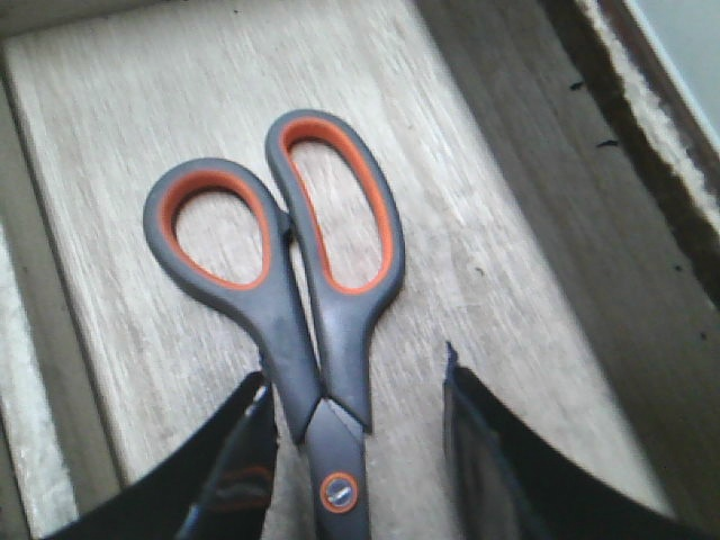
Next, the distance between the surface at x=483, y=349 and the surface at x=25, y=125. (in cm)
16.7cm.
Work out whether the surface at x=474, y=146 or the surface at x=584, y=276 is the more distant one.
The surface at x=474, y=146.
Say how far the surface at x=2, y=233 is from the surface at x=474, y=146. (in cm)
15.1cm.
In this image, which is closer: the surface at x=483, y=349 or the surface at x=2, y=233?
The surface at x=2, y=233.
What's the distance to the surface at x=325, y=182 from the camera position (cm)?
19.0cm.
